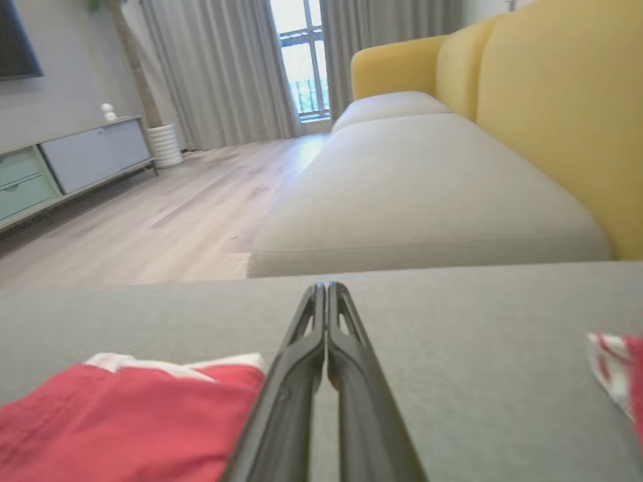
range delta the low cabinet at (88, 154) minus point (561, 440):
2064 mm
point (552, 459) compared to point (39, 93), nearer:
point (552, 459)
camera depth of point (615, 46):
479 mm
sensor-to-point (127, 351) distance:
283 mm
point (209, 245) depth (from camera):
1414 mm
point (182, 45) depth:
3401 mm
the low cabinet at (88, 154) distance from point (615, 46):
2659 mm
